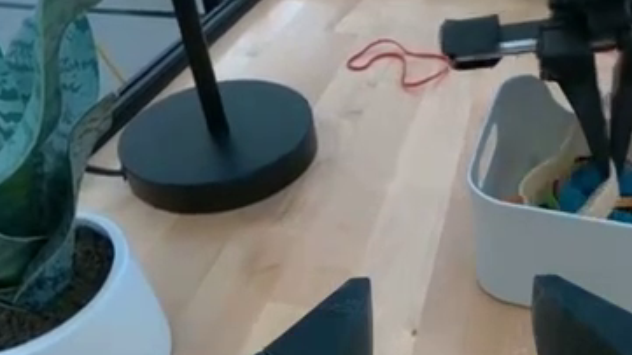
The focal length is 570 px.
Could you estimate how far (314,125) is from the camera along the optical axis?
0.460 m

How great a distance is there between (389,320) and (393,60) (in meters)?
0.325

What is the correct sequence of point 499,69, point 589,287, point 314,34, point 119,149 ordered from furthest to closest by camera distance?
point 314,34, point 499,69, point 119,149, point 589,287

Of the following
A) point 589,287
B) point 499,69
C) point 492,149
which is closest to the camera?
point 589,287

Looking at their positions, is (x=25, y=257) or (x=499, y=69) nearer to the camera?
(x=25, y=257)

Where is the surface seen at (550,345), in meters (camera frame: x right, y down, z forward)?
(0.039, 0.028, 0.090)

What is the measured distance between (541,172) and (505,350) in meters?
0.120

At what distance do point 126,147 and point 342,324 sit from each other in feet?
1.343

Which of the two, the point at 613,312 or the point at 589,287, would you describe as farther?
the point at 589,287

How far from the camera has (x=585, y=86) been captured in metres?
0.302

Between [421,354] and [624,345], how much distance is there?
0.812 feet

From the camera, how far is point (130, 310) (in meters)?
0.294

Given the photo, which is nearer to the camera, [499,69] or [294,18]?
[499,69]

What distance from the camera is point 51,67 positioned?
18.9 centimetres

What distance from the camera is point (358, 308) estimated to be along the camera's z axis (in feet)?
0.291

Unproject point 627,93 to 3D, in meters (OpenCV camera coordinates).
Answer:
(0.174, -0.047, 0.297)

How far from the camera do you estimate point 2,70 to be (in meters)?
0.239

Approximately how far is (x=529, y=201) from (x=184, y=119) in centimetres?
28.1

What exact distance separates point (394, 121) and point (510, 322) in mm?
226

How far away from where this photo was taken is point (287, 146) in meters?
0.432

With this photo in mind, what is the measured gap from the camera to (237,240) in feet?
1.307

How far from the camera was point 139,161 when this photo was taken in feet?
1.458

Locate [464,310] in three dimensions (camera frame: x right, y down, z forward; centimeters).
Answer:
(8.7, 7.8, 32.1)
